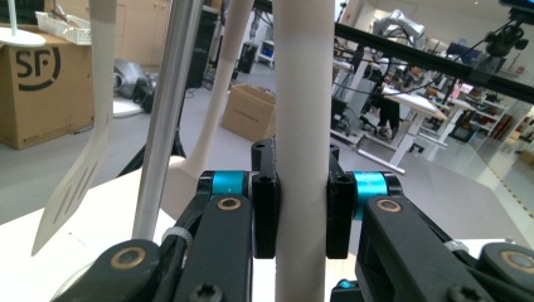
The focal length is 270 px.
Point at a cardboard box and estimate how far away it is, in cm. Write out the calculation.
Pixel: (249, 112)
Edge pixels: (245, 137), (259, 89)
Size in pixels = √((259 − 245)² + (137 − 89)²) = 50 px
Physical size ≈ 41.1 cm
Distance from the camera = focal length × physical size ÷ size in pixels = 270 × 41.1 ÷ 50 = 221.9 cm
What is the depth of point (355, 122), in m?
3.414
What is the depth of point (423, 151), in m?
4.139
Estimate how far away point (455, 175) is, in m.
3.582
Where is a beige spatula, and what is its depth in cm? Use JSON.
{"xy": [69, 193], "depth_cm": 20.7}
